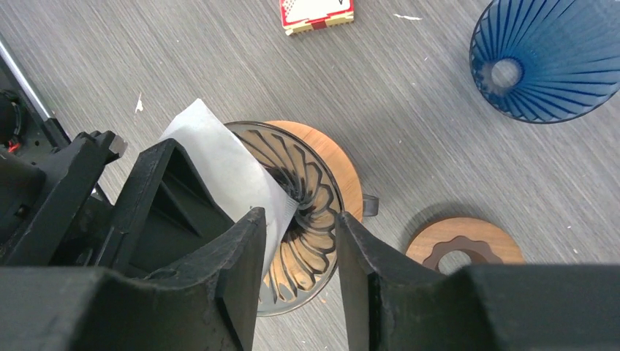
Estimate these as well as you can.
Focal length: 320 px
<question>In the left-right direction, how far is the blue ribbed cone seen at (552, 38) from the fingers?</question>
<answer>7.3 inches right</answer>
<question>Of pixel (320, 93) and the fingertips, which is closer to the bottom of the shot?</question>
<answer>the fingertips</answer>
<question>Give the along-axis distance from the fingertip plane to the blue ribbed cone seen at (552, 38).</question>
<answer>5.7 inches</answer>
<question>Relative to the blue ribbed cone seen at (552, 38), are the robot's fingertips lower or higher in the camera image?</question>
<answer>lower</answer>
